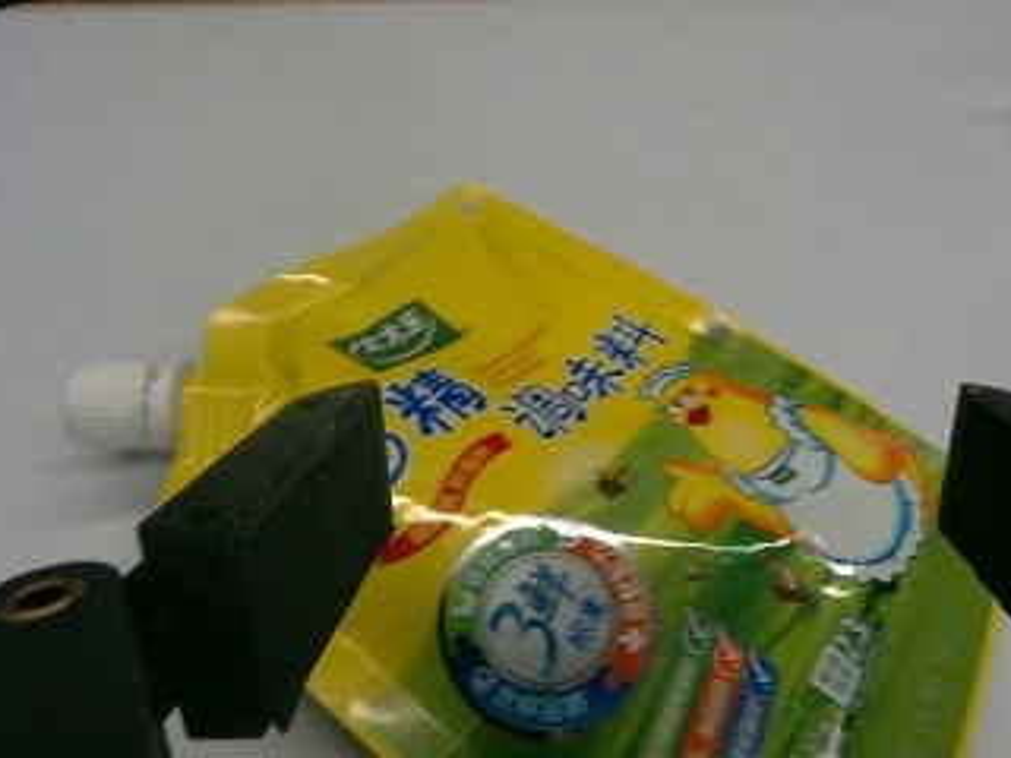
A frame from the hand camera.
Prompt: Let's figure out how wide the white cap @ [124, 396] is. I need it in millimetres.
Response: 24 mm

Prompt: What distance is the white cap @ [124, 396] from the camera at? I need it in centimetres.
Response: 16 cm

